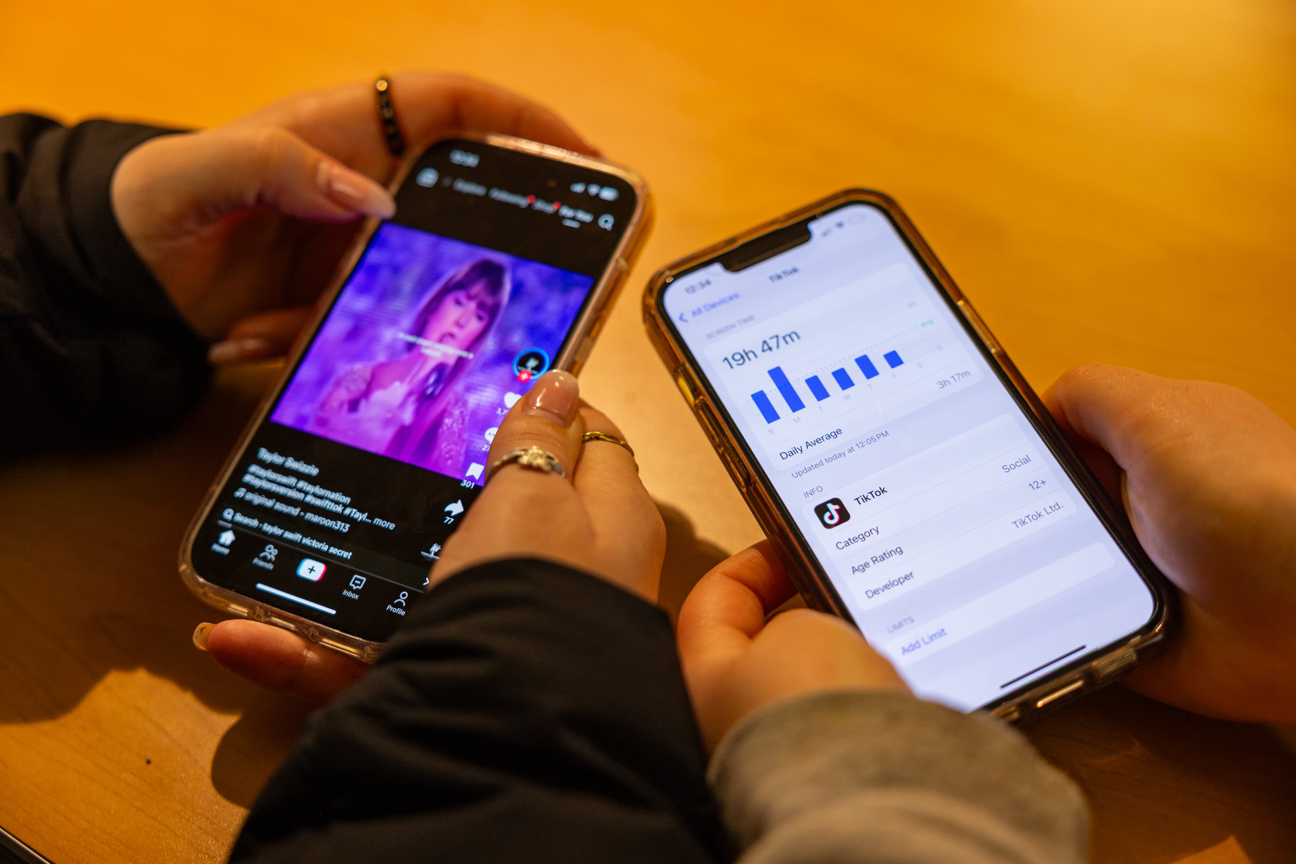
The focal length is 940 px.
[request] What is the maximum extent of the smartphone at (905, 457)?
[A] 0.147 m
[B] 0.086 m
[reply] A
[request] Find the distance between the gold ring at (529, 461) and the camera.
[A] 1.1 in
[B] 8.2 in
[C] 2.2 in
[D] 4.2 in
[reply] B
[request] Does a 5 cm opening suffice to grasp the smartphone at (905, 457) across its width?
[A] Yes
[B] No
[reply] B
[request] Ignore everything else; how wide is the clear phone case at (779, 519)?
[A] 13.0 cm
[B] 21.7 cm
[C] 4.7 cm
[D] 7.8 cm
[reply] D
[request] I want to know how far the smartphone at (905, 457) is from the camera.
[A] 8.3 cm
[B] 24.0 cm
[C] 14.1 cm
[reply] B
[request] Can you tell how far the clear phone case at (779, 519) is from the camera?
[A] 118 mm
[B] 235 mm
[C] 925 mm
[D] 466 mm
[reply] B
